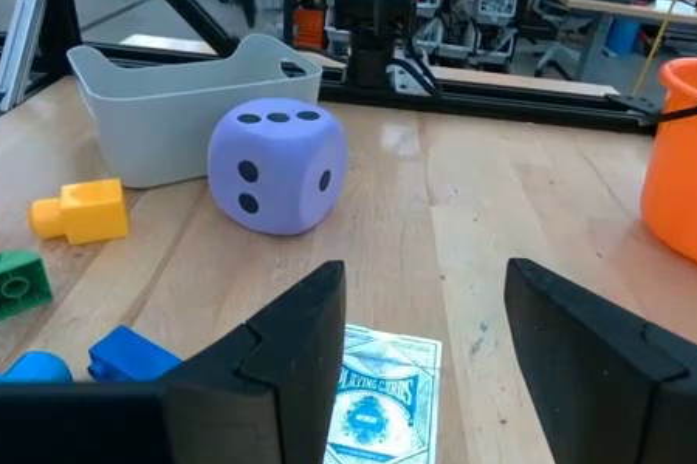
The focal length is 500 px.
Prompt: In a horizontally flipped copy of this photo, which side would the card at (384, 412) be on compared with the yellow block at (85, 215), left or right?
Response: left

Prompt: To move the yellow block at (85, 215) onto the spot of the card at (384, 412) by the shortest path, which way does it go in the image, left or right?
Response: right

